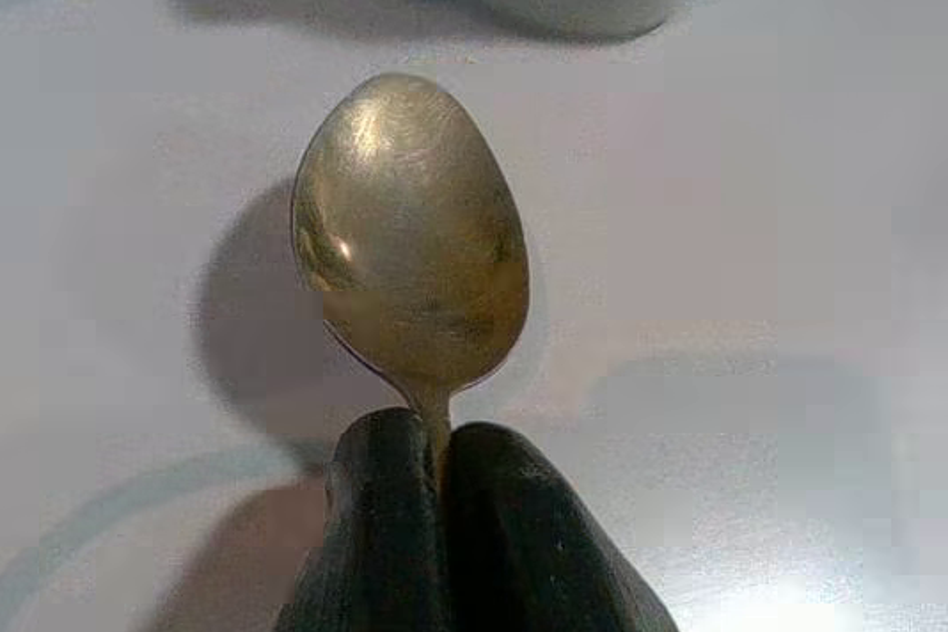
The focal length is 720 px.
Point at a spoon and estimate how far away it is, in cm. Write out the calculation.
Pixel: (414, 228)
Opposite edges: (341, 102), (479, 378)
Apparent size = √((479 − 341)² + (378 − 102)²) = 309 px
Real size ≈ 5.2 cm
Depth = focal length × real size ÷ apparent size = 720 × 5.2 ÷ 309 = 12.1 cm
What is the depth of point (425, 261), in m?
0.120
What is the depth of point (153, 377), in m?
0.116
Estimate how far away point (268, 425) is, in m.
0.113
